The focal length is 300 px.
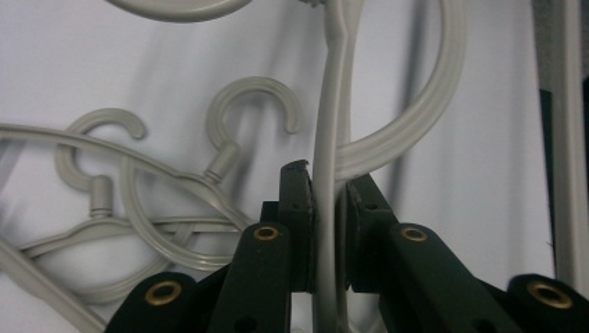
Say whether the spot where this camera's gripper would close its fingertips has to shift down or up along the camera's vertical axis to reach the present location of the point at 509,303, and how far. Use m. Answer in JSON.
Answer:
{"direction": "down", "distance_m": 0.020}

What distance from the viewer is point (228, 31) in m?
0.253

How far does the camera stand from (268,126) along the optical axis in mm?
226

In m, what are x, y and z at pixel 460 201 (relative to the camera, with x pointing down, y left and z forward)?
(0.024, -0.114, 0.206)

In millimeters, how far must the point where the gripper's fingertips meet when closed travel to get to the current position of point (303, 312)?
112

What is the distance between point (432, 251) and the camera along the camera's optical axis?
6.7 centimetres

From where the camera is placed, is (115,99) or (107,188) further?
(115,99)

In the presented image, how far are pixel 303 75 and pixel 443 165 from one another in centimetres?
12.5

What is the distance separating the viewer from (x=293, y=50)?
246 mm

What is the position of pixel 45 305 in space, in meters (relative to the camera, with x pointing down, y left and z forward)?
(0.090, 0.161, 0.193)

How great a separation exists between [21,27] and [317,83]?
0.262 meters

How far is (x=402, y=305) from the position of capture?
0.065 metres

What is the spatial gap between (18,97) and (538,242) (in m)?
0.395

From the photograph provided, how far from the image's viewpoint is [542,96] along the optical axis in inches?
8.98

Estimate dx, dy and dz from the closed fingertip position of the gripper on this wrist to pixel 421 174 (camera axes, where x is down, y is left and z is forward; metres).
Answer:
(-0.002, -0.080, 0.099)

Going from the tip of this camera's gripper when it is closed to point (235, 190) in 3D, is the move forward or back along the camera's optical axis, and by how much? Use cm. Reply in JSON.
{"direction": "forward", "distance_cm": 9.9}

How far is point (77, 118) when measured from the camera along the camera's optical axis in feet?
0.763

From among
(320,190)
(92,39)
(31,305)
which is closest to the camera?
(320,190)

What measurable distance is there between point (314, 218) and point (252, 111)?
16.1 centimetres

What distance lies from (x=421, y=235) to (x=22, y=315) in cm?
24.8

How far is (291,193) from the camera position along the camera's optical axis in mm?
87

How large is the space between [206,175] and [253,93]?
77 millimetres

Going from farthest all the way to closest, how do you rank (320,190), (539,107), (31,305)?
1. (539,107)
2. (31,305)
3. (320,190)

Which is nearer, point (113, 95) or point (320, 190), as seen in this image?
point (320, 190)

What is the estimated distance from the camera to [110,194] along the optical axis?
0.210 metres

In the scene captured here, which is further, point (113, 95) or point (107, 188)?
point (113, 95)

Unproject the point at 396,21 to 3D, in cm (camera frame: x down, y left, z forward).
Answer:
(-12.3, -8.6, 25.3)
